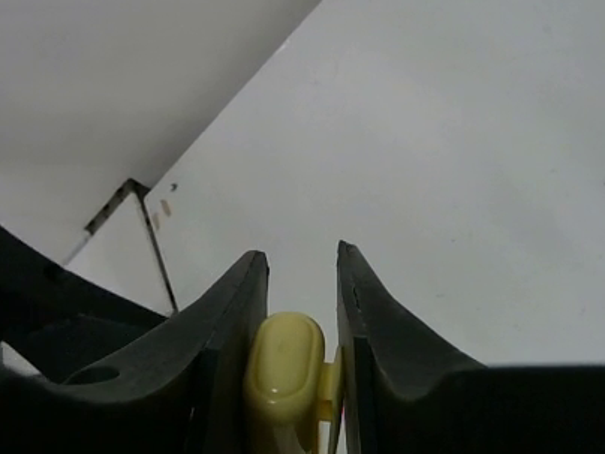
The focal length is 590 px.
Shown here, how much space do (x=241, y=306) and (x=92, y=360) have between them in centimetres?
11.1

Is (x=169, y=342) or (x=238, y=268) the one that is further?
(x=238, y=268)

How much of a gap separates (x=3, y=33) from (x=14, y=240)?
1.480ft

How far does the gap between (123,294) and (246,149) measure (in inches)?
8.09

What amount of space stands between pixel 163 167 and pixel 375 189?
34.3 centimetres

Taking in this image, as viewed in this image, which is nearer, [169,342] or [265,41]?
[169,342]

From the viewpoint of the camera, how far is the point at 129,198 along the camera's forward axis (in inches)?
27.85

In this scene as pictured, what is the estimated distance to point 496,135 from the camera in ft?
1.354

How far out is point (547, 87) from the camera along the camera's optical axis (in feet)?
1.311

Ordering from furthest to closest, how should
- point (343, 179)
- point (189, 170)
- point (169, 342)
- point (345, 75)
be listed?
point (189, 170), point (345, 75), point (343, 179), point (169, 342)

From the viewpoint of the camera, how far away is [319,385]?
106 millimetres

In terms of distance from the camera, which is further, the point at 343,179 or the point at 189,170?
the point at 189,170

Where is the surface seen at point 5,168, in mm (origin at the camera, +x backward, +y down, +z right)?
(-651, -64, -325)

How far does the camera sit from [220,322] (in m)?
0.097

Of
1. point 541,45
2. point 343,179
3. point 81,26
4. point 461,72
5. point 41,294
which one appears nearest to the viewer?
point 41,294

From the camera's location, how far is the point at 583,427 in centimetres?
3.2

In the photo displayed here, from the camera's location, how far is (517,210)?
383 millimetres

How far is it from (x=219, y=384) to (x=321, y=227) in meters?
0.406

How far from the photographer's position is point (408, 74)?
49.1 centimetres

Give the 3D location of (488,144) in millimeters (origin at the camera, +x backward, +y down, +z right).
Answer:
(-415, -59, 133)

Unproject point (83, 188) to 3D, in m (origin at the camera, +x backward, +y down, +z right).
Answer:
(-0.703, -0.047, -0.258)

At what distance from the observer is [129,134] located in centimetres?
67.7
